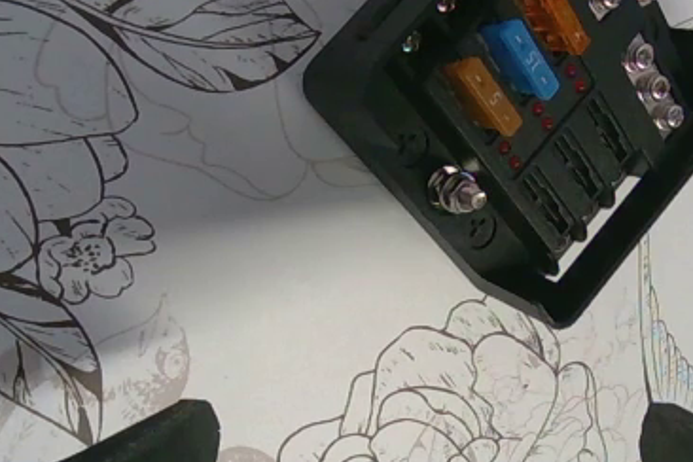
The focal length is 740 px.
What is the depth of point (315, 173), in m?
0.177
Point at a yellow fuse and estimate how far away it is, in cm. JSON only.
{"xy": [472, 78], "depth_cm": 15.3}
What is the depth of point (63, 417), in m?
0.164
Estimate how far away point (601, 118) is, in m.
0.188
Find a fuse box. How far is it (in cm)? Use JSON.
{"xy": [514, 82], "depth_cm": 16.6}
